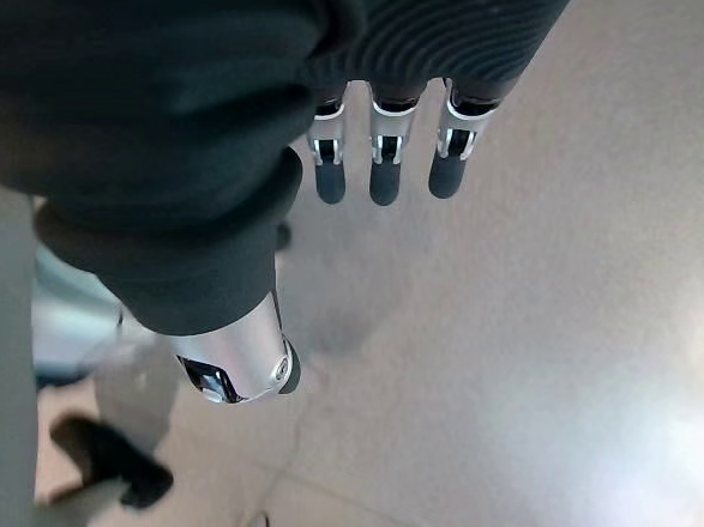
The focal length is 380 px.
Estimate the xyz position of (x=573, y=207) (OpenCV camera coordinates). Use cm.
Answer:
(31.3, -7.8, 54.7)

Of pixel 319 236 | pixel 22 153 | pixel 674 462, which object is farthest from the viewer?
pixel 674 462

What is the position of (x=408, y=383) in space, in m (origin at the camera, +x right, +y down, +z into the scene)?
(0.084, 0.180, 0.561)

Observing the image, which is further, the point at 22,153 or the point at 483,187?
the point at 483,187

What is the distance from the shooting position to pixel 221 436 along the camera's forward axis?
55.8 centimetres

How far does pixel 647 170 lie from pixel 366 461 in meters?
0.585

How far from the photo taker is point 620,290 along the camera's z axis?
0.564m

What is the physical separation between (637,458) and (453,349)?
35.1cm

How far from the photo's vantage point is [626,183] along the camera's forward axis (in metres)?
0.548

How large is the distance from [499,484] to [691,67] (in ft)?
2.171

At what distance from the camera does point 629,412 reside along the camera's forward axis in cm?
58.6

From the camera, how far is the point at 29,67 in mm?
47

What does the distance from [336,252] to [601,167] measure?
15.30 inches

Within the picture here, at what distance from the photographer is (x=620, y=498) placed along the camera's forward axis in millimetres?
602

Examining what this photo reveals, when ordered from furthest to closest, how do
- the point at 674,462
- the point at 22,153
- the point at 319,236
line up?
1. the point at 674,462
2. the point at 319,236
3. the point at 22,153

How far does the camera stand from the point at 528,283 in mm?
555

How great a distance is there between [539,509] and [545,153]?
0.547 metres

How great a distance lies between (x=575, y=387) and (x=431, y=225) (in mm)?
332

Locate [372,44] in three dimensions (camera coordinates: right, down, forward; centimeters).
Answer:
(0.4, -4.3, 7.6)

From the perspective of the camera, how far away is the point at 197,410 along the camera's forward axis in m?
0.553

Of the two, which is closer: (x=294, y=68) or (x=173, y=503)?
(x=294, y=68)

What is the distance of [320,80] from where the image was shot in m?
0.085

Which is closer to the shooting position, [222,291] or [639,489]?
[222,291]
